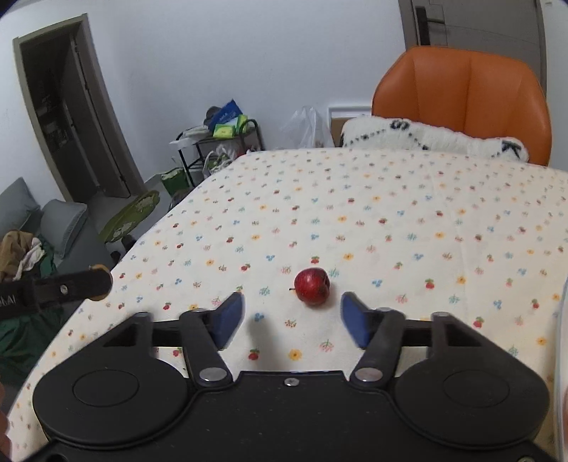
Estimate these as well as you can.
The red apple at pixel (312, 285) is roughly two centimetres across.
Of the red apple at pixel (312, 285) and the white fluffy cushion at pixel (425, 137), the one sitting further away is the white fluffy cushion.
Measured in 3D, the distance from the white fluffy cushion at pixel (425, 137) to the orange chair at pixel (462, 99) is seventeen centimetres.
